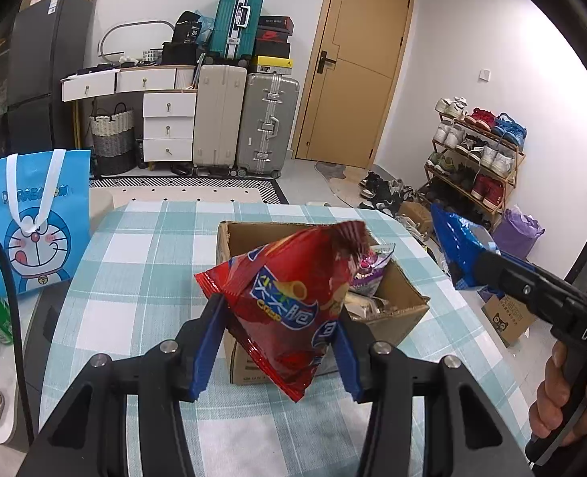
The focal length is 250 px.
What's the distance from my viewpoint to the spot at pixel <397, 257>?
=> That's 52.6 centimeters.
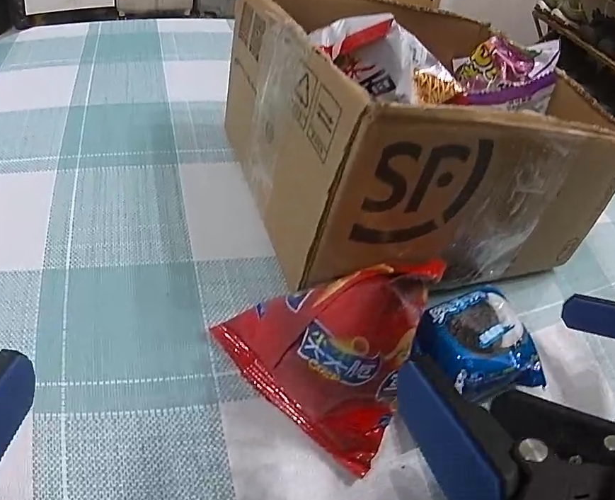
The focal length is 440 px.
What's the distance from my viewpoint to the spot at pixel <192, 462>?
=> That's 17.8 centimeters.
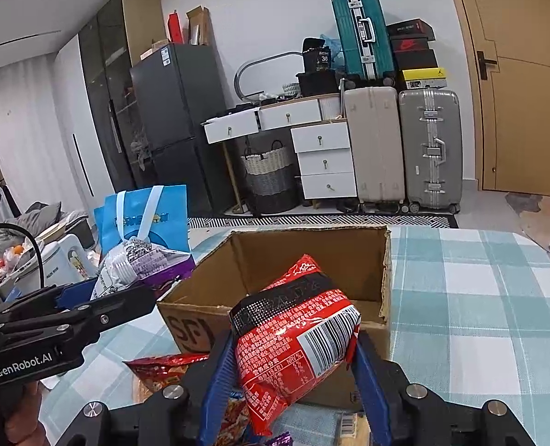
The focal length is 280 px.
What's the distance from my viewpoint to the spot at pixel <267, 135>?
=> That's 266.3 centimeters.
